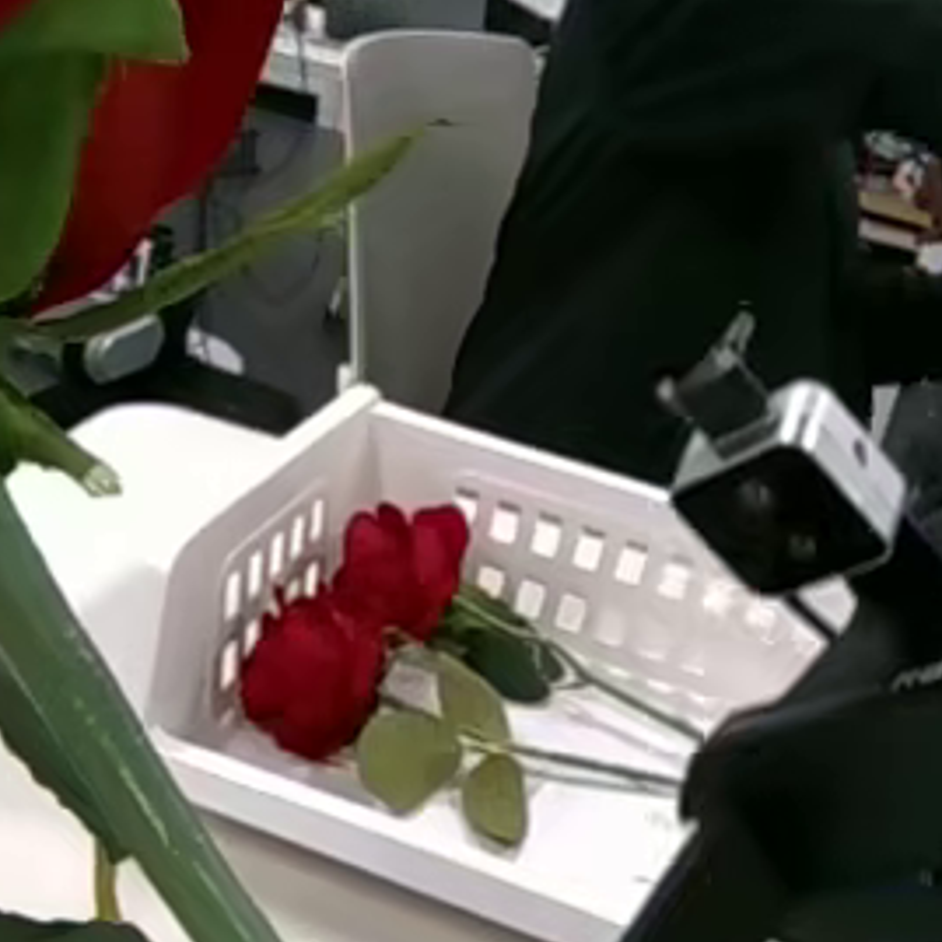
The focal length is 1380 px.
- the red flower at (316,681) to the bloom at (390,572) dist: 0.086 m.
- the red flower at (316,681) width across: 0.062 m.
